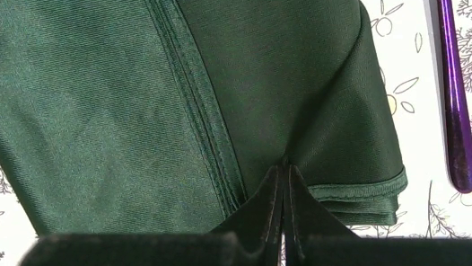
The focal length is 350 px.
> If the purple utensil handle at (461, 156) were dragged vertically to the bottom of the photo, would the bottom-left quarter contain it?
no
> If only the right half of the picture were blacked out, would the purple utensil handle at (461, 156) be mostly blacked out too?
yes
